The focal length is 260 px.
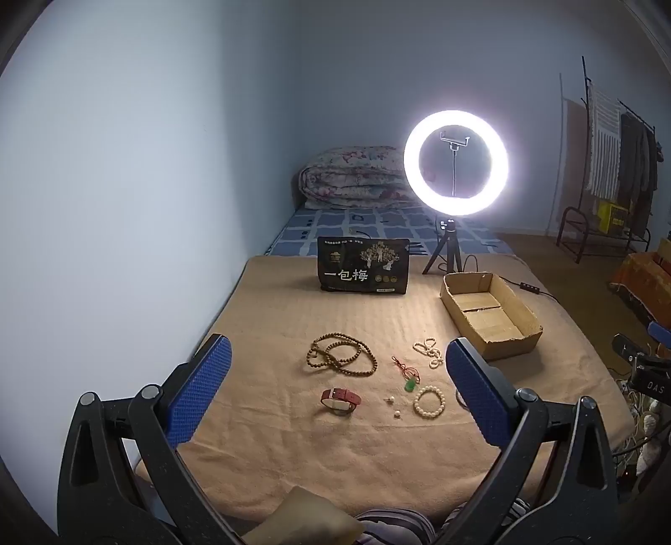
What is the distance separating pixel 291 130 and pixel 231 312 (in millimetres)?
1039

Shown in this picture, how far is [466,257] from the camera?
2.716ft

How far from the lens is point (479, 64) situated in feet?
4.016

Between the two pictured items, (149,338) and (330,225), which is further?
(330,225)

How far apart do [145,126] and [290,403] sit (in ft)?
1.821

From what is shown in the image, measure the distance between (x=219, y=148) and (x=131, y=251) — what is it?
391 mm

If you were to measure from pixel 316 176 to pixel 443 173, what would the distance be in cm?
85.0

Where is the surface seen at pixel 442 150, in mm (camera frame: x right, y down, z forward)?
(253, -274, 537)

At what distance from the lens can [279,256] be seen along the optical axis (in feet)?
2.795

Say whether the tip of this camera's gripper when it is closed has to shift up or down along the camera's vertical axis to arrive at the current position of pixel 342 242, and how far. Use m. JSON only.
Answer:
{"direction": "up", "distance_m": 0.090}

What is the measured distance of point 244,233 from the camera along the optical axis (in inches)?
30.86

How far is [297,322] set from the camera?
0.581 m

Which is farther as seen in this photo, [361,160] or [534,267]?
[534,267]

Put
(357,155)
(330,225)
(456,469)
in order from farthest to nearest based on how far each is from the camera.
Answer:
(357,155), (330,225), (456,469)

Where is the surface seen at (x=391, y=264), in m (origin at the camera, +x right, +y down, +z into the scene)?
(0.139, -0.002, 0.642)

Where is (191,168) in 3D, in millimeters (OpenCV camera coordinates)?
(-324, -215, 483)

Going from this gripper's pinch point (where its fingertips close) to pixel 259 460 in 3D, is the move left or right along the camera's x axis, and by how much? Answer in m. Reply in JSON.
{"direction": "left", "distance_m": 0.116}

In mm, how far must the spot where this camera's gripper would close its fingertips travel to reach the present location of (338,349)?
398

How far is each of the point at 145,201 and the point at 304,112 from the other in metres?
1.458

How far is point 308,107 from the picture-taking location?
1480 mm

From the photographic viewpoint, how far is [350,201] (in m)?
1.367

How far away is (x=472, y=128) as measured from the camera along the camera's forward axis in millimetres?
473

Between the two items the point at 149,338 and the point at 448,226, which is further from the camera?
the point at 448,226

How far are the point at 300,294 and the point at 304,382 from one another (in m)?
0.286

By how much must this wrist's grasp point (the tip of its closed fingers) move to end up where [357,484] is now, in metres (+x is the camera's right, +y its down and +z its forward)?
(0.030, 0.272, 0.133)

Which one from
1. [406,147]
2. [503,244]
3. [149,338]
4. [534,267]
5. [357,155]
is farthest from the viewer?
[534,267]

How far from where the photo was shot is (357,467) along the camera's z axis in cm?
28.8
